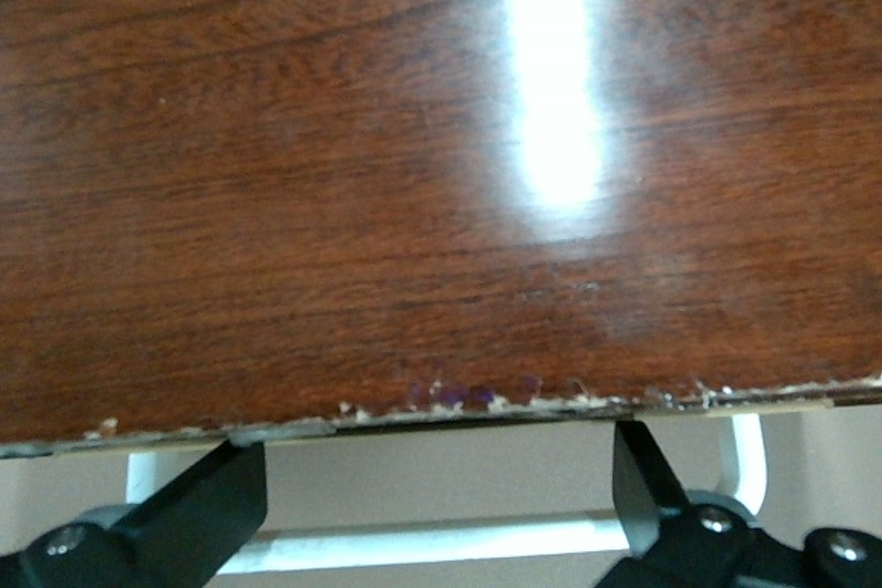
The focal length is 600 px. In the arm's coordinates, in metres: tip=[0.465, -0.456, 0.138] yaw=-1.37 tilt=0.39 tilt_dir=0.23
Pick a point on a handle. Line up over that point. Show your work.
Handle: at (441, 542)
Going straight down, the gripper lands at: (461, 433)
Offset right in the image: about 0.002 m
Offset up in the image: about -0.022 m
Image right, in the arm's axes = (cos(yaw), sin(yaw)) = (cos(-1.37), sin(-1.37)) = (0.199, -0.980)
Image up, in the arm's axes = (-sin(yaw), cos(yaw)) = (0.980, 0.199)
Move = offset right * image right + offset up * image up = 0.002 * (0.199, -0.980) + (-0.022) * (0.980, 0.199) = (-0.021, -0.006) m
Goal = tip + move = (0.465, -0.456) + (-0.021, -0.006) = (0.444, -0.462) m
Length of the move = sqrt((-0.021)^2 + (-0.006)^2) = 0.022 m
Lined up already (within 0.02 m)? 0.022 >= 0.02, so no
